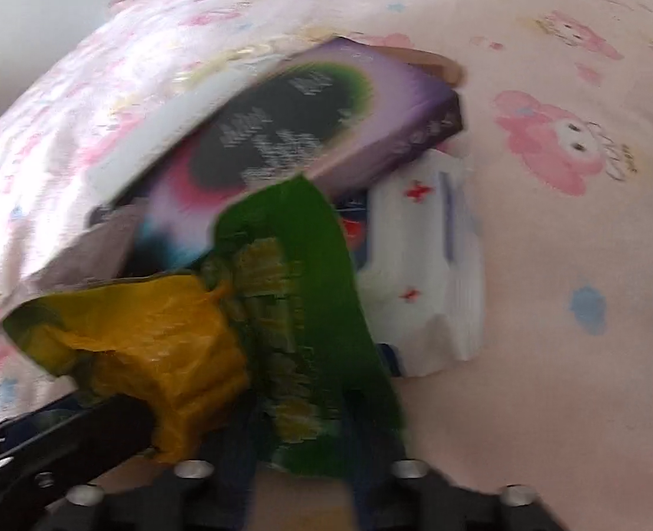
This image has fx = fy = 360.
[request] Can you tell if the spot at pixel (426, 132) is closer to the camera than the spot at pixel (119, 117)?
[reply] Yes
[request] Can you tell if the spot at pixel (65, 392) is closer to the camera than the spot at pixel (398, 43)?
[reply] Yes
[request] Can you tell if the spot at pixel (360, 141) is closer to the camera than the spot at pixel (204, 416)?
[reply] No
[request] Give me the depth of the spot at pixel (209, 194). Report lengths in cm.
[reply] 14.2
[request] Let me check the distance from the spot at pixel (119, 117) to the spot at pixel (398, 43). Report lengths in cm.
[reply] 22.8
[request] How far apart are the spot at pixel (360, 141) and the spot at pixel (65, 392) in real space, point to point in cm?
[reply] 16.9
